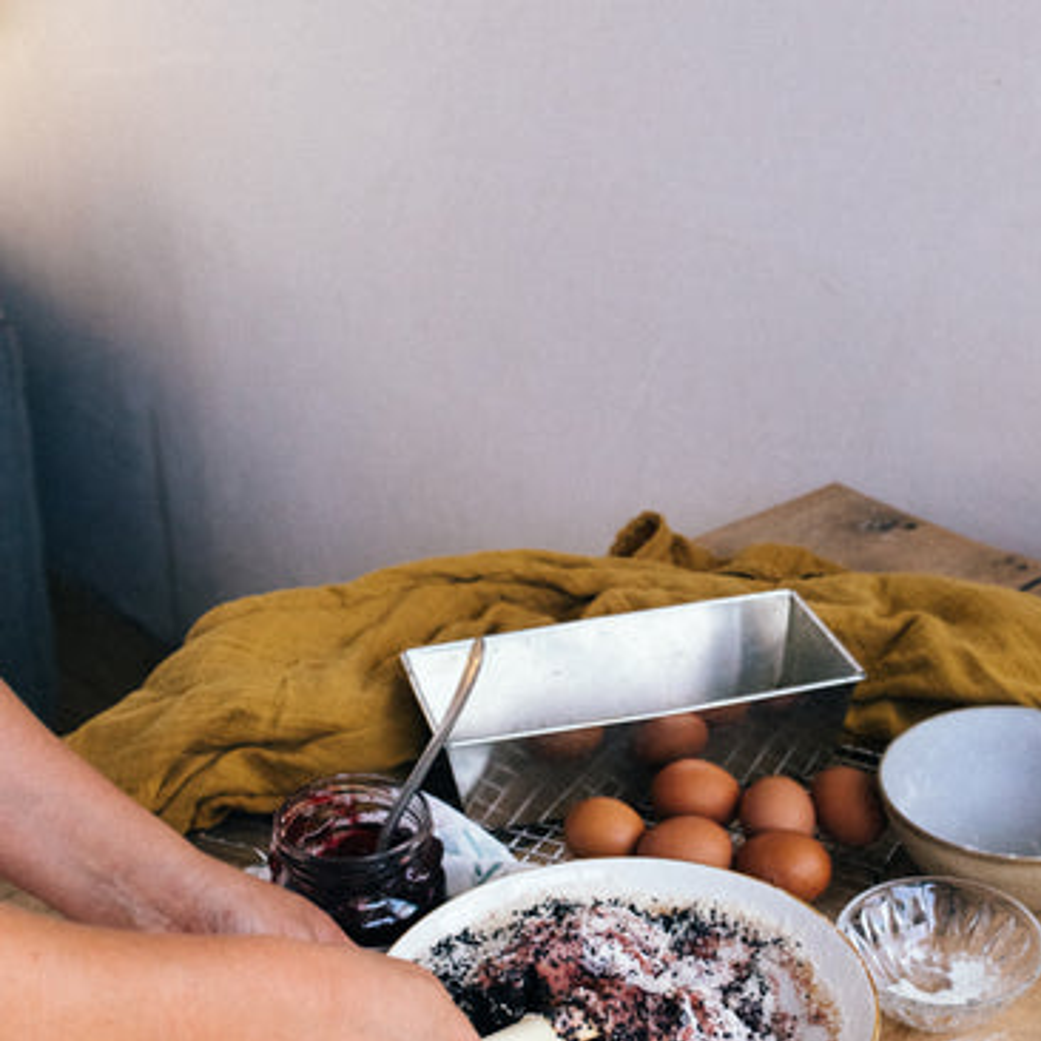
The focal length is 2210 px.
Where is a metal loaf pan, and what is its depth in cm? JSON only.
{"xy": [632, 681], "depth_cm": 133.9}
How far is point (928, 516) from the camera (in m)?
1.67
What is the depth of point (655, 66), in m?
1.74
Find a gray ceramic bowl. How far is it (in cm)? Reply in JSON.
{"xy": [1022, 800], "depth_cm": 128.7}
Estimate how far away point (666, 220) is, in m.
1.79
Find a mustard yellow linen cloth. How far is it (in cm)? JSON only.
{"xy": [905, 641], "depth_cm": 134.9}
